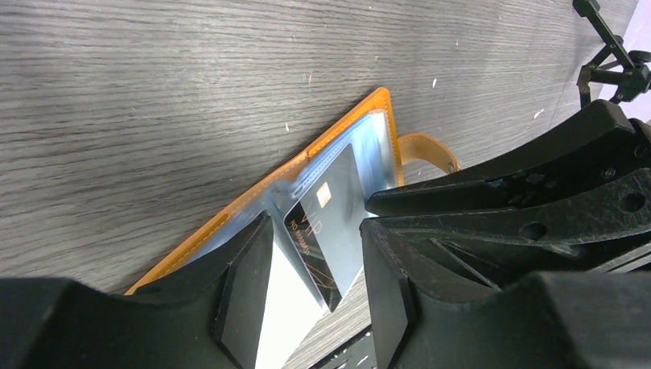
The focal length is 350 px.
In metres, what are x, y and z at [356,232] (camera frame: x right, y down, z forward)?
(0.018, 0.027, 0.199)

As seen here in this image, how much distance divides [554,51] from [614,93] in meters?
0.11

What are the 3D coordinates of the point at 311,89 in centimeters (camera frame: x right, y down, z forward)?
(-0.6, -4.2, 15.3)

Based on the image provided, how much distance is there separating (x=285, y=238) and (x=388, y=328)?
3.12 inches

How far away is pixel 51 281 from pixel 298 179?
12.3cm

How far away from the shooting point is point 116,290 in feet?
0.41

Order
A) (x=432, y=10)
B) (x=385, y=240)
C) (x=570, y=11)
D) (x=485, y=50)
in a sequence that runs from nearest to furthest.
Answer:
(x=385, y=240)
(x=432, y=10)
(x=485, y=50)
(x=570, y=11)

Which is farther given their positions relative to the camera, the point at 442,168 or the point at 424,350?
the point at 442,168

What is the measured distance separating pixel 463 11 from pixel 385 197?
126 mm

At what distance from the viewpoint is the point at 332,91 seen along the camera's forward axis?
162 millimetres

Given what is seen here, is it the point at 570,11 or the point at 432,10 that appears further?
the point at 570,11

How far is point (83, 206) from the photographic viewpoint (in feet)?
0.35

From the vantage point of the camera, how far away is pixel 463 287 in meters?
0.07

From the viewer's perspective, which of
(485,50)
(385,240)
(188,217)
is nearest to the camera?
(385,240)

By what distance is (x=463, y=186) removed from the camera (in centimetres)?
17.6

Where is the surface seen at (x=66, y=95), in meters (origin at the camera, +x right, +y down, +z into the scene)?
(-0.072, -0.025, 0.094)

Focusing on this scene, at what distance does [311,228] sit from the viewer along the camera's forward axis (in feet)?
0.55

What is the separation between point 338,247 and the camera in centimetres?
18.9

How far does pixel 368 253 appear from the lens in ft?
0.41

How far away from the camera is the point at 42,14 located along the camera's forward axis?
85mm

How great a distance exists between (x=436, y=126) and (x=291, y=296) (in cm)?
14.8

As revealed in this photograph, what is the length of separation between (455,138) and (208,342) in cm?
24.2

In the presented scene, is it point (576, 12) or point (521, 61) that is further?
point (576, 12)
